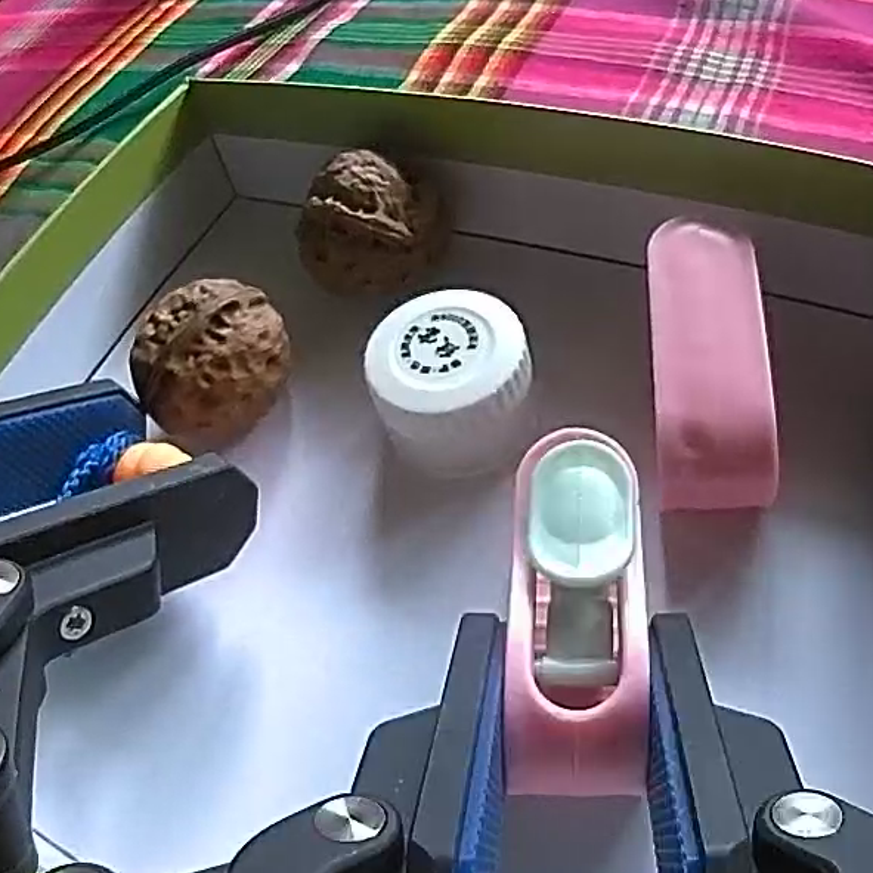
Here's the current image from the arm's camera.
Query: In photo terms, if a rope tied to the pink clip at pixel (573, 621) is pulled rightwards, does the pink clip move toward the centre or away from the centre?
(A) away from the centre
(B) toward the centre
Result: A
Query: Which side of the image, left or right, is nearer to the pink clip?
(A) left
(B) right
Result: B
